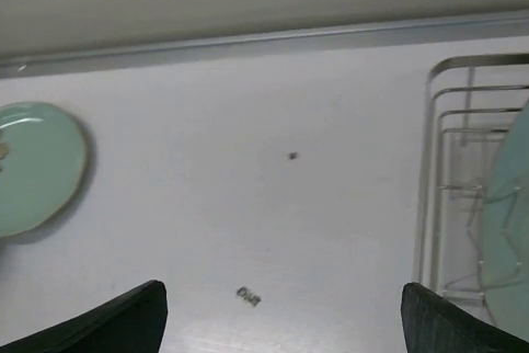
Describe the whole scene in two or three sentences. A pale, whitish surface is seen from above, with a light green dish at the left and a metal wire rack holding another green item at the right. Two small dark specks or bits lie on the surface between them. Two black gripper fingers reach in from the bottom corners.
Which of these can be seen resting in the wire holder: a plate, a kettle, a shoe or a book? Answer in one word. Plate
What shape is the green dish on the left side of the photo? The green dish is round.
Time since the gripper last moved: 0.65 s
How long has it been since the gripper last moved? It has been 0.65 s since the gripper last moved.
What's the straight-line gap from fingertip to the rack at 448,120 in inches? around 14.9 inches
